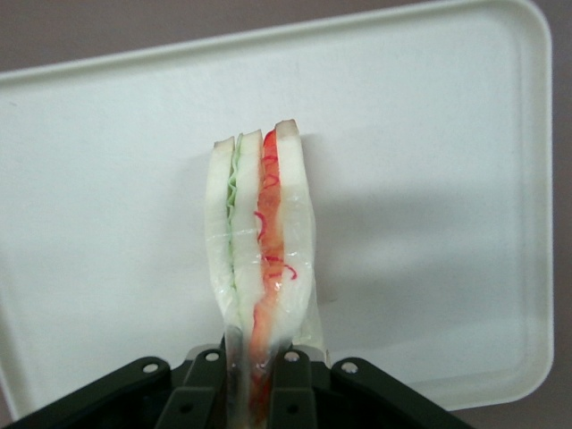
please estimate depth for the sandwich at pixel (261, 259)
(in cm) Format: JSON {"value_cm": 13.3}
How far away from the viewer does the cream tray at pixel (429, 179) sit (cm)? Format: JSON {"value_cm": 22.5}
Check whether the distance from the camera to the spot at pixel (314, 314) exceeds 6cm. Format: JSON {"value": true}
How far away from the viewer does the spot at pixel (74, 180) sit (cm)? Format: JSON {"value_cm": 22.2}
